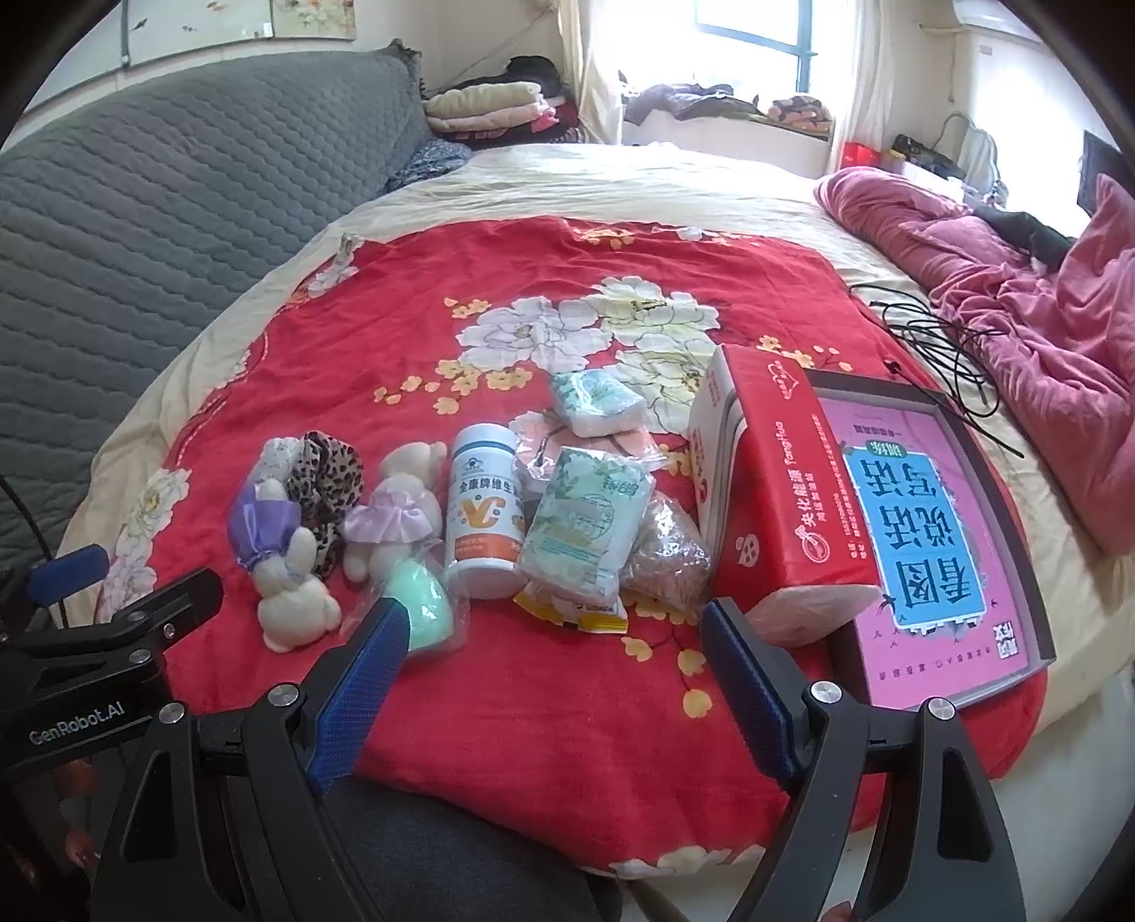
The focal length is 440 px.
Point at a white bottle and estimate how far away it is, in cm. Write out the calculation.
Pixel: (486, 515)
Opposite edges: (446, 511), (523, 511)
Size in pixels = 523 - 446 = 77 px
Actual size ≈ 4.6 cm
Depth = focal length × actual size / size in pixels = 440 × 4.6 / 77 = 26.3 cm
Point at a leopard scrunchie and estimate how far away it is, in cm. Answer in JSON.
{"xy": [327, 476], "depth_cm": 24.7}
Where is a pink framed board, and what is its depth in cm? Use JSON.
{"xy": [923, 525], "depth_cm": 26.4}
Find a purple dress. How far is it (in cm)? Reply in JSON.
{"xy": [267, 526], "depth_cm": 21.1}
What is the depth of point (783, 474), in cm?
20.4
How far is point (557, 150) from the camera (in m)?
1.274
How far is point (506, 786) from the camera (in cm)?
17.6
